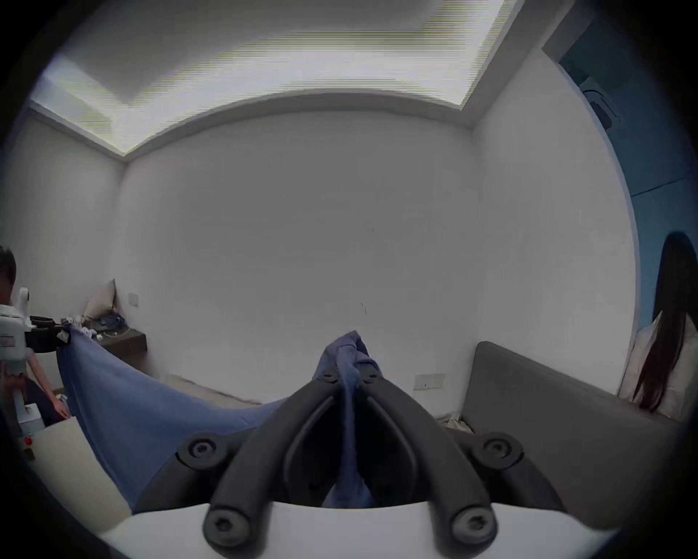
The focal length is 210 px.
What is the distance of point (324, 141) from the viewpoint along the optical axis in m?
1.04

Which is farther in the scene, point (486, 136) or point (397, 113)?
point (397, 113)

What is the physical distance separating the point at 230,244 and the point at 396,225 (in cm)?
91.7

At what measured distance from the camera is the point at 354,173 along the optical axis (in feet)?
3.40

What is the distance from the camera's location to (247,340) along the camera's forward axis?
1.02m

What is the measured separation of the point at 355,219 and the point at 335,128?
0.63 meters

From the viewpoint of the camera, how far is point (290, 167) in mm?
1043

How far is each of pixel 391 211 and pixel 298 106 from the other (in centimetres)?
93.1

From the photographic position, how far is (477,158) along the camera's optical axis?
1.02m

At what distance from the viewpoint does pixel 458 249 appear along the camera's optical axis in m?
1.01

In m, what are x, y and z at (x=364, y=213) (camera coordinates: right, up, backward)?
(0.079, 0.344, -1.029)

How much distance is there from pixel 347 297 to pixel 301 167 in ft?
2.52

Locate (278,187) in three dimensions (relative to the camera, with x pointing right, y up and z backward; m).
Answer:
(-0.394, 0.515, -1.041)

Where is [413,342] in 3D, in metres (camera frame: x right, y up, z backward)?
(0.336, -0.323, -1.009)

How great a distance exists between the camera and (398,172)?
1.03 m

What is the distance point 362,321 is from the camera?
3.337ft

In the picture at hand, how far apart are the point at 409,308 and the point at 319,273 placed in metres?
0.49

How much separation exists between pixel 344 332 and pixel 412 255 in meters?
0.52

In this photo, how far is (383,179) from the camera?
3.385 ft
